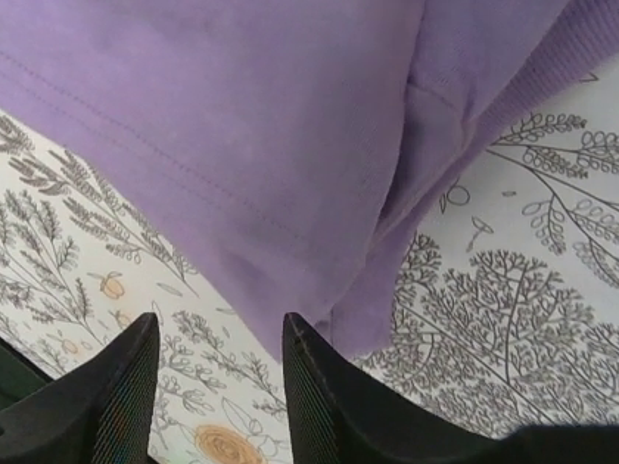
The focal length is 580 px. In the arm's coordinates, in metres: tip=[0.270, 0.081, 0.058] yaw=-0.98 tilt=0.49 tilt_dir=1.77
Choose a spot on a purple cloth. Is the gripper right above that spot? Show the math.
Purple cloth: at (280, 67)
Spot straight below the gripper: (266, 256)
Offset right in the image: about 0.000 m
Offset up in the image: about 0.057 m
Image right, in the arm's axes = (cos(yaw), sin(yaw)) = (cos(-0.98), sin(-0.98)) = (0.557, -0.830)
Image up, in the arm's axes = (-sin(yaw), cos(yaw)) = (0.830, 0.557)
Move = offset right * image right + offset up * image up = 0.000 * (0.557, -0.830) + 0.057 * (0.830, 0.557) = (0.047, 0.032) m
New position = tip + move = (0.270, 0.081) + (0.047, 0.032) = (0.317, 0.113) m
Distance to move = sqrt(0.047^2 + 0.032^2) = 0.057 m
Lined up (within 0.02 m)? 0.057 >= 0.02, so no
